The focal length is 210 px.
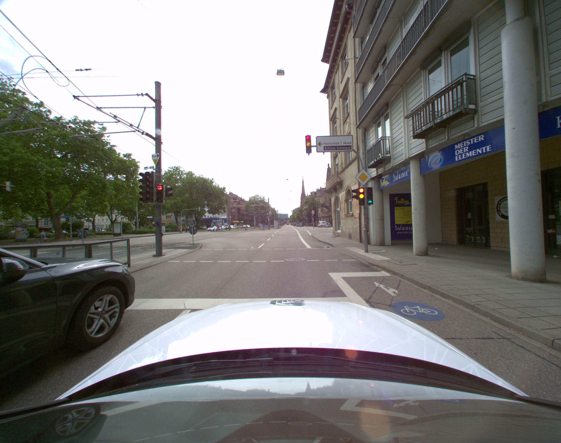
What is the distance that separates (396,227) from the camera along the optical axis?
1224 cm

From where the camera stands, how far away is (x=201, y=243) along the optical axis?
16.4 meters

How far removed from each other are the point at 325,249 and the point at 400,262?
4811 millimetres

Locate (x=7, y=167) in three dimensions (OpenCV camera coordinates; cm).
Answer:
(-2890, -542, 2189)

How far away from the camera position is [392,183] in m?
10.4

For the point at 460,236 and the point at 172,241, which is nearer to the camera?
the point at 460,236

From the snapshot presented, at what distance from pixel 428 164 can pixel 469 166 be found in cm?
429

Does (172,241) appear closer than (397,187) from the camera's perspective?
No

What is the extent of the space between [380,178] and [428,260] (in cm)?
582

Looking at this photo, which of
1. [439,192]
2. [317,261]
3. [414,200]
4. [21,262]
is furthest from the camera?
[439,192]

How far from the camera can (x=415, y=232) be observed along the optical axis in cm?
848

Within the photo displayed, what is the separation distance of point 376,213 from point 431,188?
350 centimetres

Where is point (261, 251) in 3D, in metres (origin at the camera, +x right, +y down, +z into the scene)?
(-1.21, 1.62, 11.00)

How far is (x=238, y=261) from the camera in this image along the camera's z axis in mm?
8182

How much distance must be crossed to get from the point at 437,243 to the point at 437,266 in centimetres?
712

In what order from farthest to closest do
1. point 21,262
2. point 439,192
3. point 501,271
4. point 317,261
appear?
point 439,192 → point 317,261 → point 501,271 → point 21,262

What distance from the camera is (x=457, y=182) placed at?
35.7ft

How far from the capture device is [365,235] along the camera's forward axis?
12.8m

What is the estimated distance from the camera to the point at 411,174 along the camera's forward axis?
855 cm

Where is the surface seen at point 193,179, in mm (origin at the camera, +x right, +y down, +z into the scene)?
(-29123, -12911, 67047)

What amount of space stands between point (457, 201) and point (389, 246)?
13.9 ft

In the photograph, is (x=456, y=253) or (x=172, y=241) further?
(x=172, y=241)

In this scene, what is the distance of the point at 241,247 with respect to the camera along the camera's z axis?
505 inches
